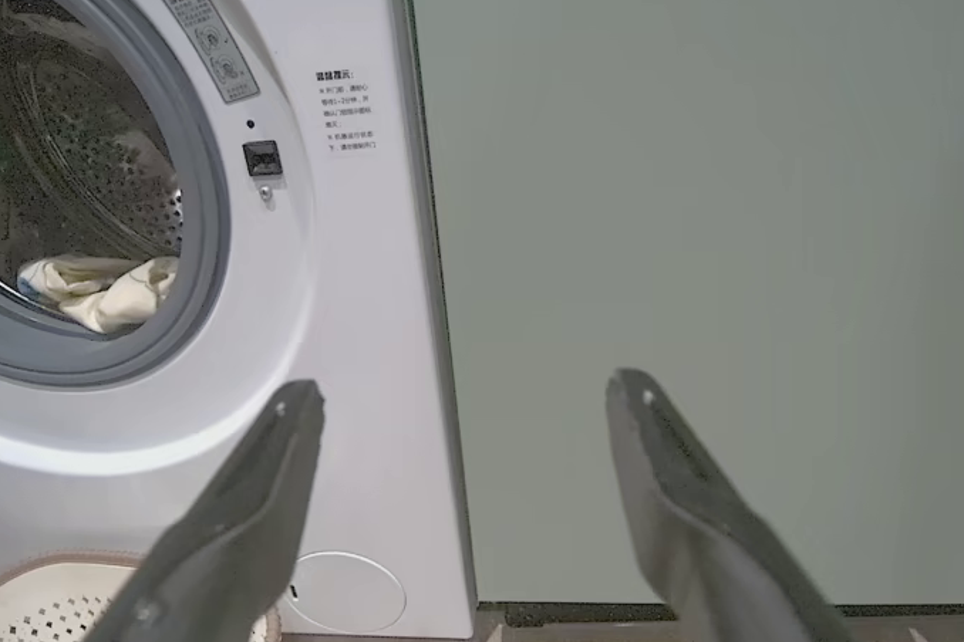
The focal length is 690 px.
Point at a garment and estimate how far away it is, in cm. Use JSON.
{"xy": [107, 291], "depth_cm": 61.9}
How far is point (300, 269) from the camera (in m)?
0.487
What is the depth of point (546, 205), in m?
0.431
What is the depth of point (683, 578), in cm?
7.6
